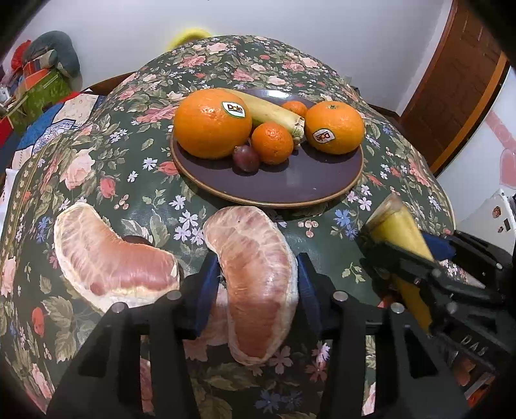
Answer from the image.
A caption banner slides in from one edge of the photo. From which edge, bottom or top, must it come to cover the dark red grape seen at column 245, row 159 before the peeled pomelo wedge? top
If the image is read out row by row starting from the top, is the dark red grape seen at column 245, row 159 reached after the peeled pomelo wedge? no
